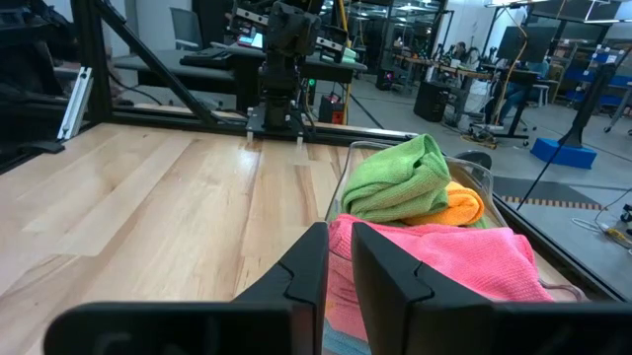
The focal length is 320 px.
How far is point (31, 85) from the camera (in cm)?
66.3
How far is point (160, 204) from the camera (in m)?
0.412
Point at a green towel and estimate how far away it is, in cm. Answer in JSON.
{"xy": [398, 181], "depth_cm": 29.3}
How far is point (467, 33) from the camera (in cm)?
468.8
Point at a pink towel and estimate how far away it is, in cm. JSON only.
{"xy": [484, 256], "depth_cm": 22.1}
